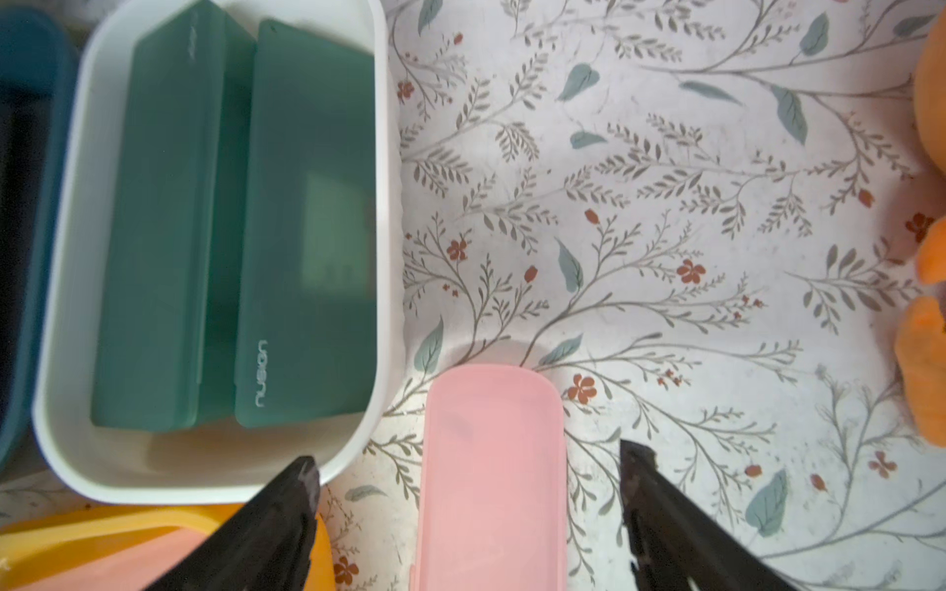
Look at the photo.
Operator: Left of the end effector or right of it, where's the pink case at (492, 492)?
Robot: right
Operator: How far forward along the gripper's axis does the pink case at (492, 492) sit relative to the gripper's fingertips? (Unit: centimetres) No need to be exact.
Robot: 5 cm
